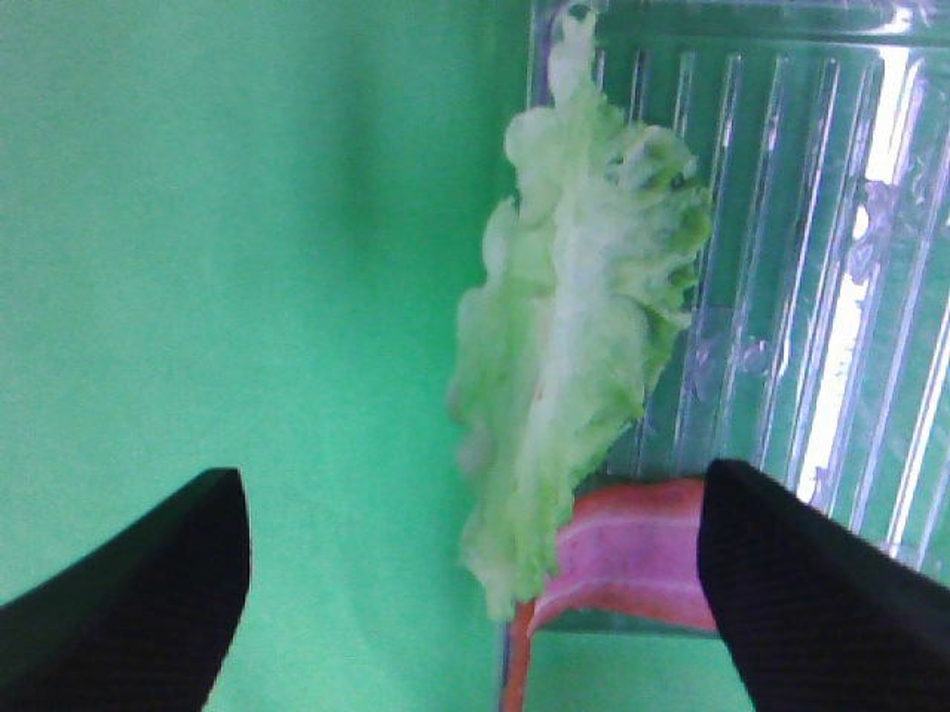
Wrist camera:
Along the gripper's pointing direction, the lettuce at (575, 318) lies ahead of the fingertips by 0.079 meters.
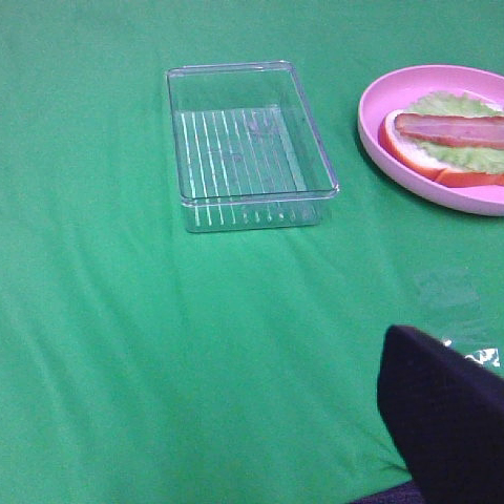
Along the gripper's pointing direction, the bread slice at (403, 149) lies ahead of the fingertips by 0.385 meters.
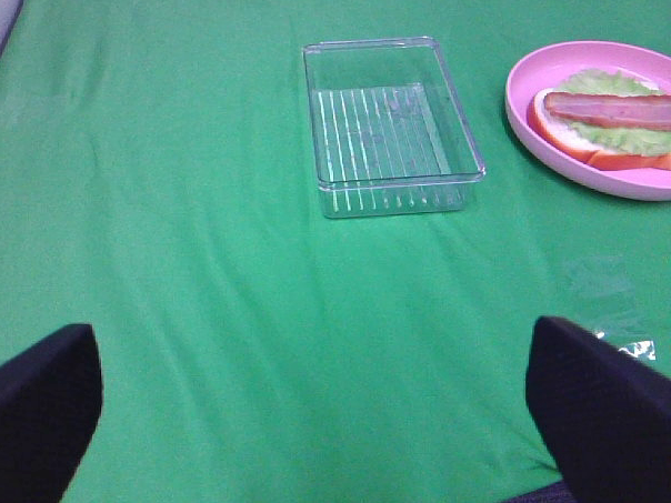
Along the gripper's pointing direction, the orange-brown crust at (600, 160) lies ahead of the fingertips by 0.361 meters.
